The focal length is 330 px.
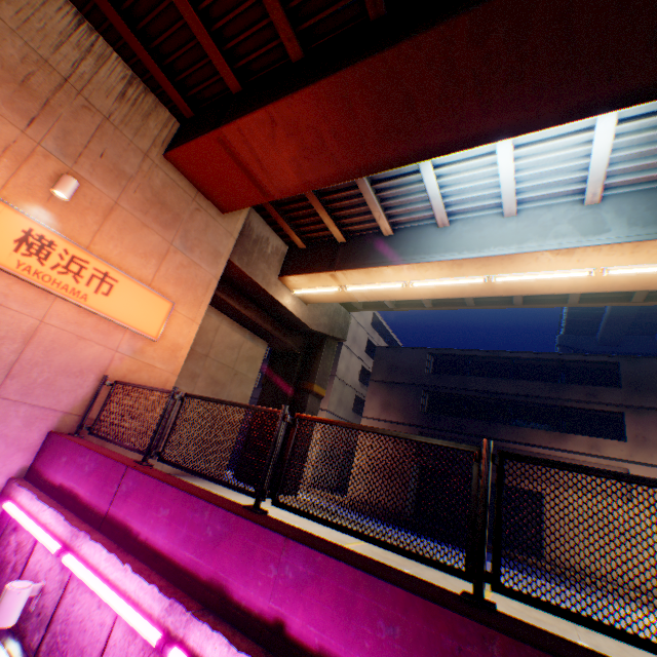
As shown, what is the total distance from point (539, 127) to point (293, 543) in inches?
283

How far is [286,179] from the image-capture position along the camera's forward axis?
26.3ft

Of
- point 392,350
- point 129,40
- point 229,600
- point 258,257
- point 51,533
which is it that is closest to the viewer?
point 229,600

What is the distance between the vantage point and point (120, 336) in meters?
7.52

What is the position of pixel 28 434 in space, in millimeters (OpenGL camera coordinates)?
(-5634, -1994, -6164)

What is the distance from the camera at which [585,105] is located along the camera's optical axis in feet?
16.8

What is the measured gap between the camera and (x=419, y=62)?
203 inches

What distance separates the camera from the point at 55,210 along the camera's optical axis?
21.3 ft

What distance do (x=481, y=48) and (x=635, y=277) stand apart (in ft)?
22.9

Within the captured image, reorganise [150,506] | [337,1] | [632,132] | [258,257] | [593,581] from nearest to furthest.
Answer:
[593,581] < [150,506] < [337,1] < [632,132] < [258,257]

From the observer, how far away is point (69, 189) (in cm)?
632

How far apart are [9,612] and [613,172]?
13.3 meters

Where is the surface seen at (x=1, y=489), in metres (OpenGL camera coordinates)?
(-5.83, -2.87, -5.86)

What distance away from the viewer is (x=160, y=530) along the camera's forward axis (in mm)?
4047

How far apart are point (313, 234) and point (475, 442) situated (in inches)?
691

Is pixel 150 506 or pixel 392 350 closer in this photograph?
pixel 150 506

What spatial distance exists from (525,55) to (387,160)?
2.70 meters

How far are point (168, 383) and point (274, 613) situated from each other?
6.72 metres

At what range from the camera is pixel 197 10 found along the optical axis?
6629 millimetres

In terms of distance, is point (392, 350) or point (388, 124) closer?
point (388, 124)

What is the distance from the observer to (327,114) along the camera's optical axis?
6.28 m

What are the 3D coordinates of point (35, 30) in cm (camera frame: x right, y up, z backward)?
(-553, 563, -620)

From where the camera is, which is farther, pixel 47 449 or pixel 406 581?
pixel 47 449
